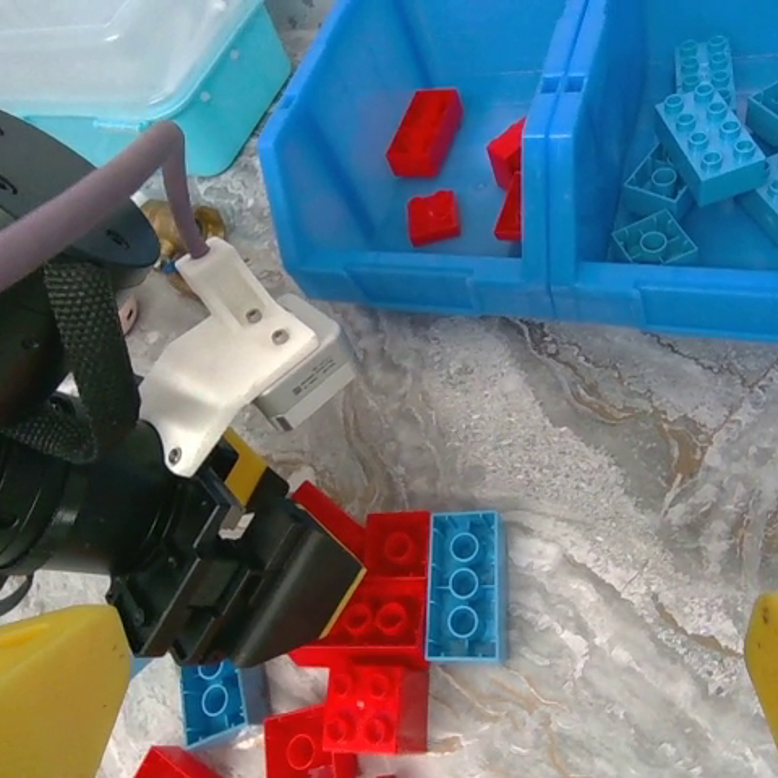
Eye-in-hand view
Could you work out how far sideways the hand has to go to line up with the blue brick seen at (465,631)?
1.5 centimetres to the right
What depth does the camera see the blue brick seen at (465,631) at?
1: 26.9 centimetres
2: 13.7 centimetres
3: 37.8 centimetres
4: 19.2 centimetres
1
